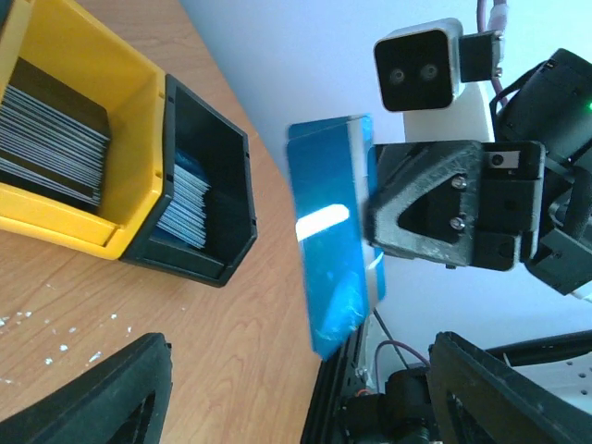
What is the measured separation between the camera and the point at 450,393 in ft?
0.281

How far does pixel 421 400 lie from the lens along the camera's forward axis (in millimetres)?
449

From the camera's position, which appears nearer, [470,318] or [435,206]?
[435,206]

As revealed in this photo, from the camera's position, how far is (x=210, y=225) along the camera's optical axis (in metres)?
0.401

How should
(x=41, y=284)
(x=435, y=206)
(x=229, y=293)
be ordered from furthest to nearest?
(x=229, y=293), (x=41, y=284), (x=435, y=206)

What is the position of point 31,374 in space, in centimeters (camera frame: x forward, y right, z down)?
(23.5, -17.1, 9.9)

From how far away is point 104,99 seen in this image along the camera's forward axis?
350mm

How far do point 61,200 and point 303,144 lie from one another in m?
0.235

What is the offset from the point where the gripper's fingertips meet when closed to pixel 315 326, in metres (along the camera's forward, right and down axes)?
(0.042, 0.007, 0.004)

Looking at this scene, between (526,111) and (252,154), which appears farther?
(252,154)

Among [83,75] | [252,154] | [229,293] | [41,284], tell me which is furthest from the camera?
[252,154]

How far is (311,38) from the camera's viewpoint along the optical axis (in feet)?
1.957

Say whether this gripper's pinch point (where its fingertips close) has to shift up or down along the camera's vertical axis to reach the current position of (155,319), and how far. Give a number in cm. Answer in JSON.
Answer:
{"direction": "down", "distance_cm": 5.3}

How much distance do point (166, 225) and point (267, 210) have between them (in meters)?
0.243

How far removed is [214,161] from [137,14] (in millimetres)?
233

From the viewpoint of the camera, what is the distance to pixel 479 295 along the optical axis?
2.377ft

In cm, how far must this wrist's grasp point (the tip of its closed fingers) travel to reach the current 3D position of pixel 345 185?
7.1

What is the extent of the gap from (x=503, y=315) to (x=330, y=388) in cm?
42.9

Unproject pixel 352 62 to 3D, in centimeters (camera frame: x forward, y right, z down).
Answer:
(59.6, 9.9, -26.6)

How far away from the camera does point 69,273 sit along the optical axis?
0.279 metres

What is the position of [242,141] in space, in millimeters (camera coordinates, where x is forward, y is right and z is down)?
(424, -59, -96)

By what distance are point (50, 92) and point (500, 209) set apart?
355mm

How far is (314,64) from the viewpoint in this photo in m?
0.613

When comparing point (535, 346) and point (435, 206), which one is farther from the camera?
point (535, 346)

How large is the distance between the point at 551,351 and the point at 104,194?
0.835 m

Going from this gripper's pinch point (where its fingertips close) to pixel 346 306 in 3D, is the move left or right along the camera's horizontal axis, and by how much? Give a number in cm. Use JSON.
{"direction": "right", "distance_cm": 2.0}

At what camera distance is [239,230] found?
0.382 metres
